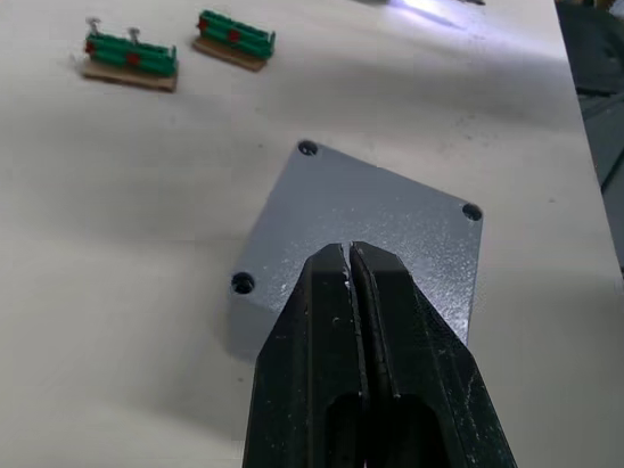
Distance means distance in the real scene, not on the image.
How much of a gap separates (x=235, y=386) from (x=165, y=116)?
0.150 meters

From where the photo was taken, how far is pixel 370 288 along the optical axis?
0.075 meters

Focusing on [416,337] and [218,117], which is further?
[218,117]

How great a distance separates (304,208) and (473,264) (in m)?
0.061

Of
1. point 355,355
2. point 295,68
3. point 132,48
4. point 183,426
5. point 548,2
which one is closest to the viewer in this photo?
point 355,355

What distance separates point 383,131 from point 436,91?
0.202 feet

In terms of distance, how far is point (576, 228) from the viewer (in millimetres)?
250

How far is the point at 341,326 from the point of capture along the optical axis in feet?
0.223

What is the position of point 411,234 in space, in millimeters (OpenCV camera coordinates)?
(35, 0, 158)

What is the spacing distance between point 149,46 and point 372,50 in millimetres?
149

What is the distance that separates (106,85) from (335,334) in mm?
237

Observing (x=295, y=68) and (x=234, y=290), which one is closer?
(x=234, y=290)

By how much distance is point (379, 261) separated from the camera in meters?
0.082

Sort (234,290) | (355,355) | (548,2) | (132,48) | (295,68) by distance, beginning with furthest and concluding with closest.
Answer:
(548,2)
(295,68)
(132,48)
(234,290)
(355,355)

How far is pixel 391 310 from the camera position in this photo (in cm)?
6.9

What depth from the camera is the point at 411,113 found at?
0.279m

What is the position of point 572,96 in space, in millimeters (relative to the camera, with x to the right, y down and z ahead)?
(190, -101, 324)

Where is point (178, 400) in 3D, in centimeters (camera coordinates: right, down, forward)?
(-4.9, 6.1, 16.5)

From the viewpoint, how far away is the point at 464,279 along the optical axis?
15.2cm

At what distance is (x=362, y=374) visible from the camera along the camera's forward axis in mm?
62

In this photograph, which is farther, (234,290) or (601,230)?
(601,230)

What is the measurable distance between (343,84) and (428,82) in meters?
0.062

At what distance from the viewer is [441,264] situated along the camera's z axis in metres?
0.153
